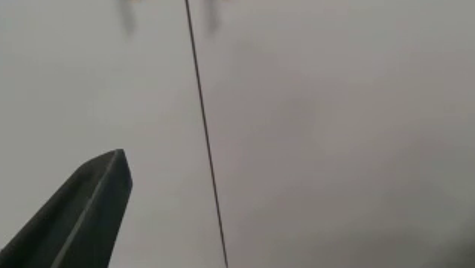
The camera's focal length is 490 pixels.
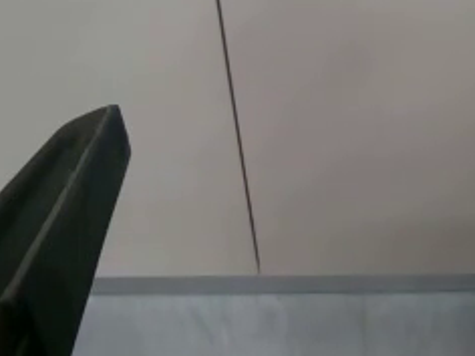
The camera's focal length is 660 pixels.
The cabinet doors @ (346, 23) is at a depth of 20 inches.
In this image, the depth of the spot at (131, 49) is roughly 22 inches.
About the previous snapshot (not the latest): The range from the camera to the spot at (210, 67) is 21 inches.
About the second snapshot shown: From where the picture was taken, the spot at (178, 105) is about 24 inches away.
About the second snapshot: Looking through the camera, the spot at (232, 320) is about 36 inches away.
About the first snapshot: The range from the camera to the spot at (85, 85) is 22 inches.
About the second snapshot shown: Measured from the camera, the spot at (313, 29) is 21 inches away.
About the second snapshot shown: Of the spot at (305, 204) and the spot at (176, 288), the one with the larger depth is the spot at (176, 288).
